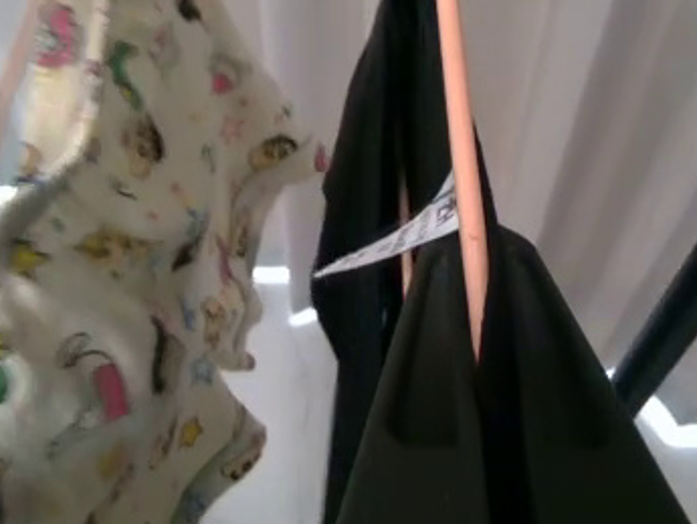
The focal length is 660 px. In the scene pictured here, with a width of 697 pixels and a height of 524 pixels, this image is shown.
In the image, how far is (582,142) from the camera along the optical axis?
842 millimetres

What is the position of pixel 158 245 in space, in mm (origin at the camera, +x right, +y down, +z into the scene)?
(-99, -9, 355)

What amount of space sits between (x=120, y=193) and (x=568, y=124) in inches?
26.27

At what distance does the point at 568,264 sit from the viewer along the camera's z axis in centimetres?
102.2

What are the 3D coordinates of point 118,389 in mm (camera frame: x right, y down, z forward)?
(-99, 55, 294)

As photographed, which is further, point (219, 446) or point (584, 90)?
point (584, 90)

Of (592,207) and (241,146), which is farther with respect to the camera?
(592,207)

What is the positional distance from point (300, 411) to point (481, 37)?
2.505 feet

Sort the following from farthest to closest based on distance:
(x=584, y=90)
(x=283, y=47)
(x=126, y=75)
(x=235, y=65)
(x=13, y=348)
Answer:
(x=283, y=47) > (x=584, y=90) > (x=235, y=65) > (x=126, y=75) > (x=13, y=348)

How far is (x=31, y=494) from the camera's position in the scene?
0.887 ft

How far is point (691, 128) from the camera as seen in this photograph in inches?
30.08

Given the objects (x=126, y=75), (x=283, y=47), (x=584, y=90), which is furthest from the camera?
(x=283, y=47)

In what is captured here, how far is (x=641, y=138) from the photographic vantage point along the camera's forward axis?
0.802 m

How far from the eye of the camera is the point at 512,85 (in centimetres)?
83.0

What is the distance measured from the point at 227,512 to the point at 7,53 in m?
0.877

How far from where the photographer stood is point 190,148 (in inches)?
16.49

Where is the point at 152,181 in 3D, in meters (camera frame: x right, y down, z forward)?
(-0.101, -0.042, 0.351)

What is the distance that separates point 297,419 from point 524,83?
74.2 centimetres

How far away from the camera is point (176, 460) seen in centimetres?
49.3

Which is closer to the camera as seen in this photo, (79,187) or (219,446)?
(79,187)

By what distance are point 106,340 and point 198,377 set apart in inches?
9.00

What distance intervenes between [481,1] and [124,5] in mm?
554

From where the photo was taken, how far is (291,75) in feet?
3.183
